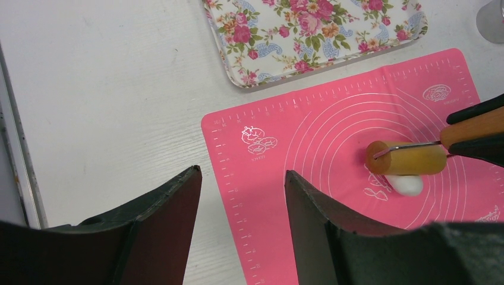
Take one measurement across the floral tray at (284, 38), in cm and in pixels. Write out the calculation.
Actual size ≈ 26.1 cm
Edges: (217, 43), (402, 43)
Apparent size = 402 − 217 = 185 px
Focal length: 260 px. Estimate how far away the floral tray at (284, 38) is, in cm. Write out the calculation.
Depth = focal length × actual size ÷ apparent size = 260 × 26.1 ÷ 185 = 36.7 cm
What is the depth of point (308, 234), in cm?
8.9
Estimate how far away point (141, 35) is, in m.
0.33
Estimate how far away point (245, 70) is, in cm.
33.5
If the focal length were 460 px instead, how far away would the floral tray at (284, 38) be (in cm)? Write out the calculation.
Depth = focal length × actual size ÷ apparent size = 460 × 26.1 ÷ 185 = 64.9 cm
